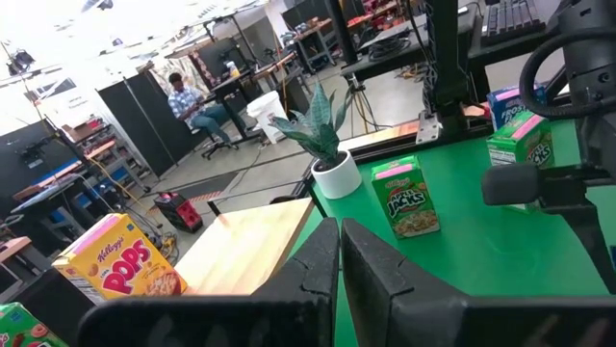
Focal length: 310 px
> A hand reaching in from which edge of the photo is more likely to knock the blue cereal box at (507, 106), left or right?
right
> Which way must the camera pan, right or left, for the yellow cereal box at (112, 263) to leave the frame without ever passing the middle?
right
